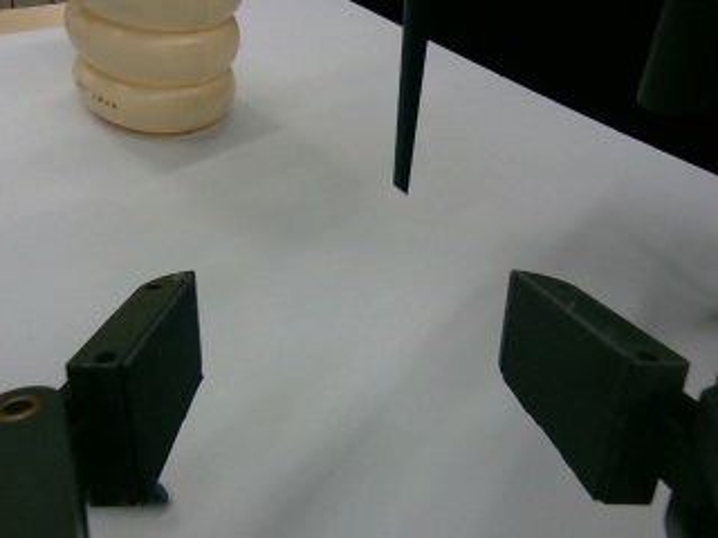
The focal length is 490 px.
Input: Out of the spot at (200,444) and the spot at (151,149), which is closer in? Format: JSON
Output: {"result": "spot at (200,444)"}
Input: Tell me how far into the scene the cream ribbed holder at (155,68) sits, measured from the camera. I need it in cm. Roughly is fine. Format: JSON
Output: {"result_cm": 26}
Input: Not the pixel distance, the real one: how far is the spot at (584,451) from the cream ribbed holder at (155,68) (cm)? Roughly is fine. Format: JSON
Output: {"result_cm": 27}
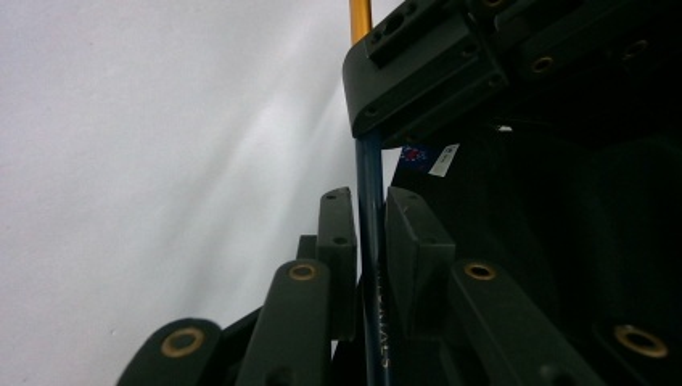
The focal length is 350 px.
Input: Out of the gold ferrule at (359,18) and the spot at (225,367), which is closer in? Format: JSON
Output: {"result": "spot at (225,367)"}
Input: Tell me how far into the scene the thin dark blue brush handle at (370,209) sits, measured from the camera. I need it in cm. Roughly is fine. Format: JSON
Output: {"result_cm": 9}
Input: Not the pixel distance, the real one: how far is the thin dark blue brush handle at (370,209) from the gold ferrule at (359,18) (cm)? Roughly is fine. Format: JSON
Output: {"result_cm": 5}
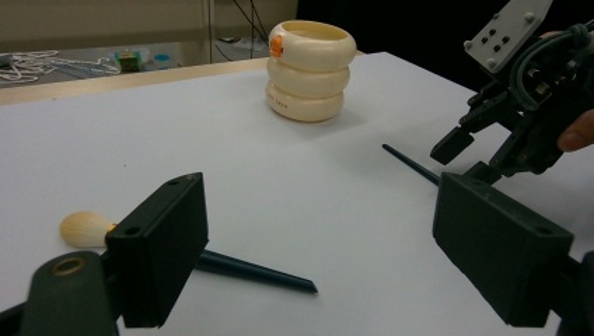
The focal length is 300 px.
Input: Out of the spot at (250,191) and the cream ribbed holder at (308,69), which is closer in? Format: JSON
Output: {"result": "spot at (250,191)"}
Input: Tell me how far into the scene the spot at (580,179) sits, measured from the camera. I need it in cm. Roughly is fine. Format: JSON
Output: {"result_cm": 35}
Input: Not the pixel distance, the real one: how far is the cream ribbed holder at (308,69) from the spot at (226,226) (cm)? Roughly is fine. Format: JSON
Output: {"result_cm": 19}
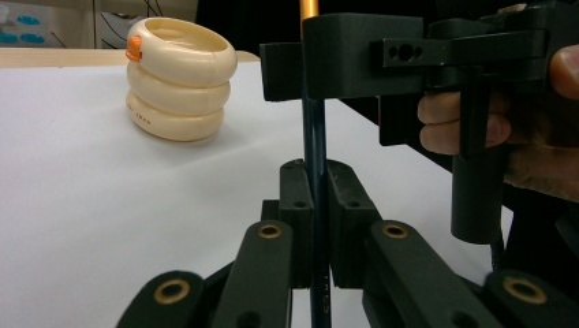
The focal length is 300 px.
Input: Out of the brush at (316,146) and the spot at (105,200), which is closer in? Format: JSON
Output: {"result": "brush at (316,146)"}
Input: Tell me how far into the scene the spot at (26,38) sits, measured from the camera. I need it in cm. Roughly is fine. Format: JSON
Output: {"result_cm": 159}
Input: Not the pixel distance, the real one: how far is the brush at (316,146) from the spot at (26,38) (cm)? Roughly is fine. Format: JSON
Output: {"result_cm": 217}
